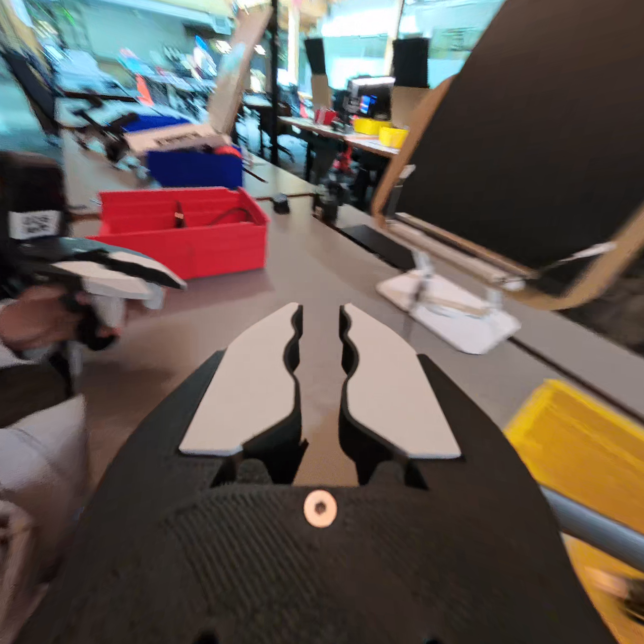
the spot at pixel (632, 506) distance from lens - 24.4 centimetres
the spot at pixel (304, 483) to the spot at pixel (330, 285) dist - 36.0 centimetres
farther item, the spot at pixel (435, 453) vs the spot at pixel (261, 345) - The spot at pixel (261, 345)
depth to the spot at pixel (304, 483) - 27.7 centimetres
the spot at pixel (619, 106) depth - 28.2 centimetres
